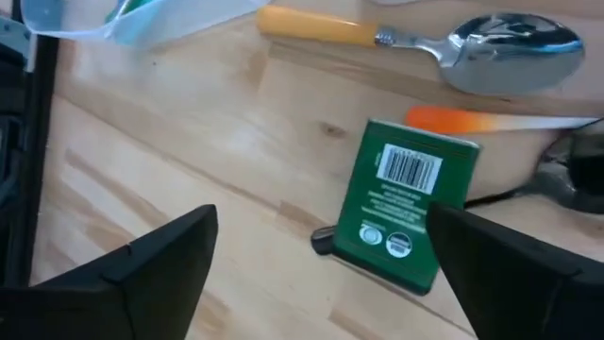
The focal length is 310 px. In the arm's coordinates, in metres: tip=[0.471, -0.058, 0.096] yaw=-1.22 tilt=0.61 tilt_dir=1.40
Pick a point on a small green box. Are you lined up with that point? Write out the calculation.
Small green box: at (413, 165)
Spot straight below the gripper: (384, 196)
Error right in the image ≈ 0.015 m
Error up in the image ≈ 0.017 m
Image right, in the arm's axes = (cos(yaw), sin(yaw)) = (cos(-1.22), sin(-1.22)) = (0.344, -0.939)
Image up, in the arm's axes = (-sin(yaw), cos(yaw)) = (0.939, 0.344)
Move = error right × image right + error up × image up = 0.015 × (0.344, -0.939) + 0.017 × (0.939, 0.344) = (0.021, -0.008) m
New position = tip + move = (0.471, -0.058) + (0.021, -0.008) = (0.492, -0.066) m
Length of the move = √(0.021² + (-0.008)²) = 0.022 m
Lined up (within 0.02 m)? 0.022 ≥ 0.02, so no
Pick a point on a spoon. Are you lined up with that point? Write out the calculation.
Spoon: at (511, 53)
Spot straight below the gripper: (384, 196)
Error right in the image ≈ 0.055 m
Error up in the image ≈ 0.071 m
Image right, in the arm's axes = (cos(yaw), sin(yaw)) = (cos(-1.22), sin(-1.22)) = (0.344, -0.939)
Image up, in the arm's axes = (-sin(yaw), cos(yaw)) = (0.939, 0.344)
Move = error right × image right + error up × image up = 0.055 × (0.344, -0.939) + 0.071 × (0.939, 0.344) = (0.086, -0.027) m
New position = tip + move = (0.471, -0.058) + (0.086, -0.027) = (0.557, -0.085) m
Length of the move = √(0.086² + (-0.027)²) = 0.090 m
Lined up (within 0.02 m)? 0.090 ≥ 0.02, so no
